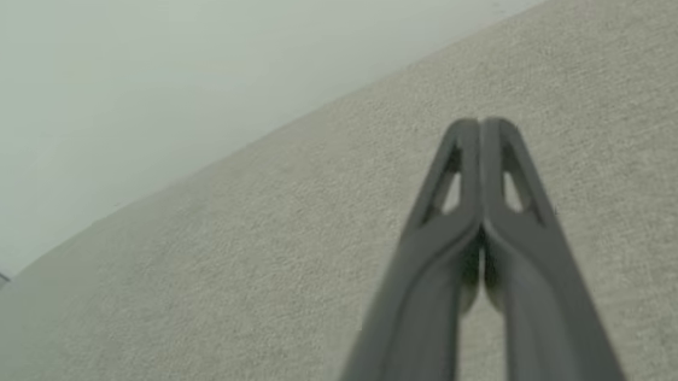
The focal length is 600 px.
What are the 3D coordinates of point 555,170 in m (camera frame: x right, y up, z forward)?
(0.096, 0.008, 0.254)

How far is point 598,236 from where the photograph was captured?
8.47 inches

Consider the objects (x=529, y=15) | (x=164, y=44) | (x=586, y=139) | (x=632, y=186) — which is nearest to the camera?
(x=632, y=186)

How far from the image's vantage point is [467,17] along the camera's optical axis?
59.6 cm

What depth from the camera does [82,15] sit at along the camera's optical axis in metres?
0.725

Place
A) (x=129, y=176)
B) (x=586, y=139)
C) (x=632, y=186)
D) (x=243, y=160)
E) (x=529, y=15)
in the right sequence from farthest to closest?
(x=129, y=176)
(x=243, y=160)
(x=529, y=15)
(x=586, y=139)
(x=632, y=186)

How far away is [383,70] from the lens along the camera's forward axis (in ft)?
2.199

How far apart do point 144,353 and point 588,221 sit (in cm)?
27.7

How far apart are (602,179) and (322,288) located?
151 mm

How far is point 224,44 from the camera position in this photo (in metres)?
0.701

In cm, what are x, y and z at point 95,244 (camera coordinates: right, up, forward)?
(-22.7, -4.7, 63.9)

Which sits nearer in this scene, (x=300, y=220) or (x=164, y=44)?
(x=300, y=220)

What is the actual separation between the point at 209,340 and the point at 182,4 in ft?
1.462

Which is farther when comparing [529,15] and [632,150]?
[529,15]

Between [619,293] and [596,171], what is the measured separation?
62 mm

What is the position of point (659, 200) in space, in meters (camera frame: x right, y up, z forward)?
(0.119, -0.005, 0.206)

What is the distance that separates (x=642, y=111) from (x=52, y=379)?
40.9 cm

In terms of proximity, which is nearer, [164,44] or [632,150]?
[632,150]

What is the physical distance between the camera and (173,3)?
0.681 m

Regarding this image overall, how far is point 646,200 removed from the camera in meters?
0.210

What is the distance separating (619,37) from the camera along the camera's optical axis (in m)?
0.292

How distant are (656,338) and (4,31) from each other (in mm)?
812

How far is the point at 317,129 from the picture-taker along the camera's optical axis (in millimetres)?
481
